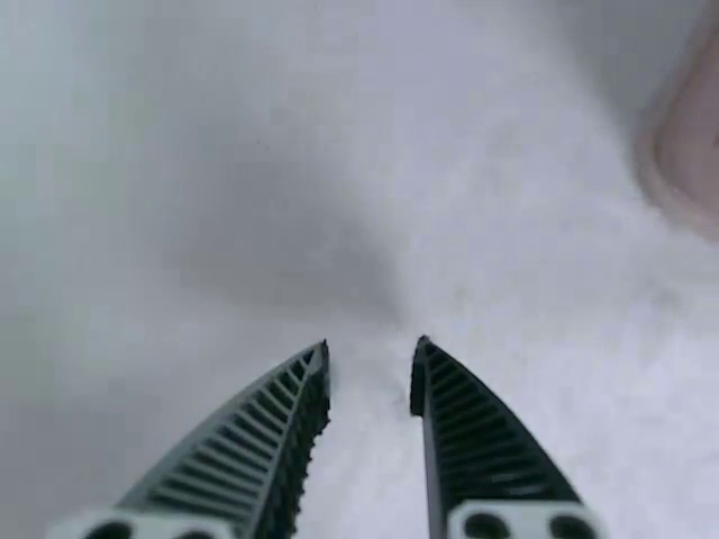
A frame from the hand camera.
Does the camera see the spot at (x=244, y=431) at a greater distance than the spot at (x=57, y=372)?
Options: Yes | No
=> No
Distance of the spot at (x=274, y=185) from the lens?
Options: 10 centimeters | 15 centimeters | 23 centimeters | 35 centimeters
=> 15 centimeters
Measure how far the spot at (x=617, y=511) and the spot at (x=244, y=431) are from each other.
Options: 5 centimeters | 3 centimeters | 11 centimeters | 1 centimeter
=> 11 centimeters
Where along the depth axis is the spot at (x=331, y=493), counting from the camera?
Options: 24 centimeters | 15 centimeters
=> 15 centimeters
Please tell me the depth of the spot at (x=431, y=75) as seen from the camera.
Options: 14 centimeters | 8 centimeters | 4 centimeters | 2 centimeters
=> 14 centimeters
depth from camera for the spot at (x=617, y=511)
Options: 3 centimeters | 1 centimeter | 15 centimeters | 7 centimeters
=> 15 centimeters
